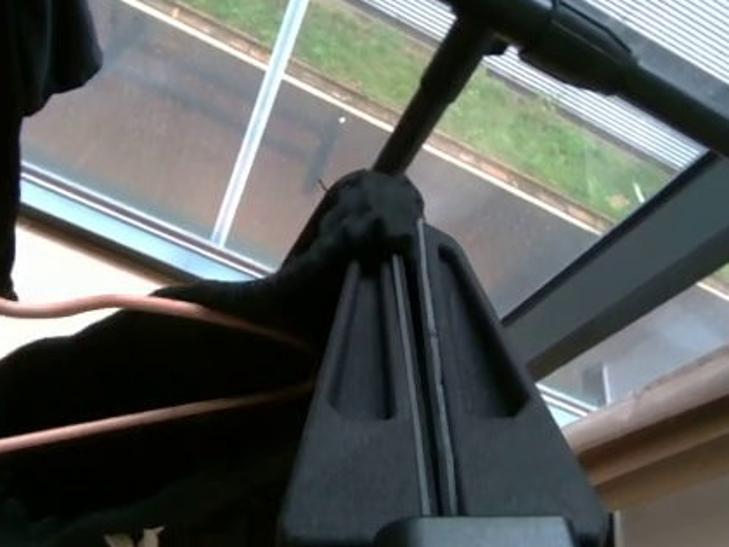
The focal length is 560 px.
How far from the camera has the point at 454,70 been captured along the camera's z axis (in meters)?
0.23

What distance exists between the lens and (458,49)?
22.0 centimetres

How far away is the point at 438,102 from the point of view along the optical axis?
0.25 meters

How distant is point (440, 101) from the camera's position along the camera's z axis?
24.5 cm

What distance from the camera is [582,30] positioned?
0.19 m
